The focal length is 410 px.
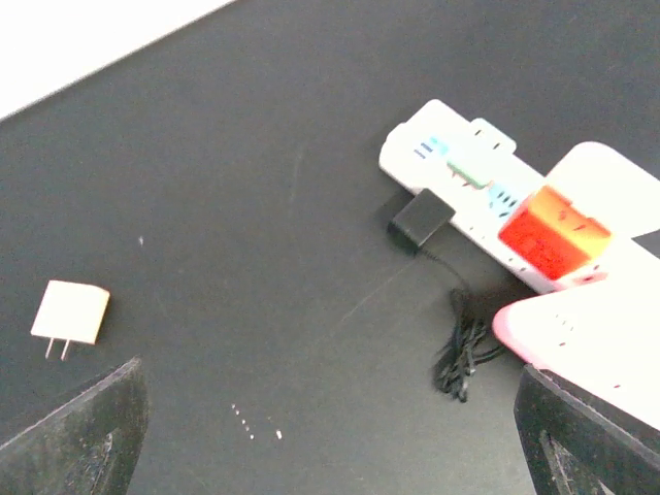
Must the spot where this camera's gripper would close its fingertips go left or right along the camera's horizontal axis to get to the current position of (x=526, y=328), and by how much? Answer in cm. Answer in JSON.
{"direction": "right", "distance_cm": 13.6}

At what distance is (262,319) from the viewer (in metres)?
0.34

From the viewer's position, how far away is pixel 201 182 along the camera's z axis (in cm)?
38.3

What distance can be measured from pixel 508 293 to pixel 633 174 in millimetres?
141

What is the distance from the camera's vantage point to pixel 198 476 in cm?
29.5

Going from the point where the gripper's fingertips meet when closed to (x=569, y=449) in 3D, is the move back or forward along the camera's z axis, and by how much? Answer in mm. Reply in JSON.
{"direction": "back", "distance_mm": 21}

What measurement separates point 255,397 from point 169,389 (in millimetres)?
68

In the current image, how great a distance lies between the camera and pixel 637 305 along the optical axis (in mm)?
288

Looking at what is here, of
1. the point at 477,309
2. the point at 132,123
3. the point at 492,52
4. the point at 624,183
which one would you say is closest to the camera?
the point at 624,183

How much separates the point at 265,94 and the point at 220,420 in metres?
0.32

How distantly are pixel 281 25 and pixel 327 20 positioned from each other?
0.177ft

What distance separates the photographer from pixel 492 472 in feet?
0.98

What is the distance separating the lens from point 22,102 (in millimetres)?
408

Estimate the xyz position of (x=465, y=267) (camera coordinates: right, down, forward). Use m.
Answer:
(0.120, 0.015, 0.359)

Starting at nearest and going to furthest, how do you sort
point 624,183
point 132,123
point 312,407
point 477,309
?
point 624,183 < point 312,407 < point 477,309 < point 132,123

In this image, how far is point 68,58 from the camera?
1.358 ft

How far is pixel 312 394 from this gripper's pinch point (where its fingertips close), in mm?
236

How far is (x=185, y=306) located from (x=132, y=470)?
264 millimetres

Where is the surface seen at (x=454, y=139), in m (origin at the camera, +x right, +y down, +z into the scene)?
(0.114, -0.103, 0.374)

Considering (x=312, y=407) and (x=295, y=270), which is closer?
(x=312, y=407)

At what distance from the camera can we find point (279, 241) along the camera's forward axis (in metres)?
0.36

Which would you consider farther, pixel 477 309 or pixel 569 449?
pixel 477 309

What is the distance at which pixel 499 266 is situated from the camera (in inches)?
14.17

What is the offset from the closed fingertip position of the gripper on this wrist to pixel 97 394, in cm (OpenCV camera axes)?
(-4.6, -0.5, -1.8)

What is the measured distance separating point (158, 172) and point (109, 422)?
348mm

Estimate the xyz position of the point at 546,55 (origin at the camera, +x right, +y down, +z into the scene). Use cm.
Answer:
(24.4, -22.2, 45.3)

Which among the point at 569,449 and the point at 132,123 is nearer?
the point at 569,449
